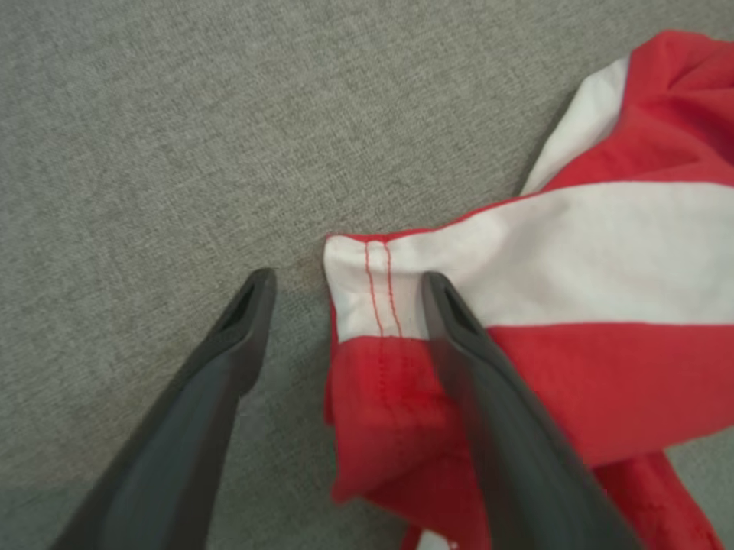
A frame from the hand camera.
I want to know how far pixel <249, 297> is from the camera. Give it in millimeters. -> ~90 mm
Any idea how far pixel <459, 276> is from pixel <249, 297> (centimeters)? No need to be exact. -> ~6 cm
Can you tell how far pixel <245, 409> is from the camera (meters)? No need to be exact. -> ~0.10 m
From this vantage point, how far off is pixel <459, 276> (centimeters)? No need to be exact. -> ~10 cm
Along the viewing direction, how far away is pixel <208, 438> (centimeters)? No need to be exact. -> ~6 cm
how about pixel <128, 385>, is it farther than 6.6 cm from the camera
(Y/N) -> Y
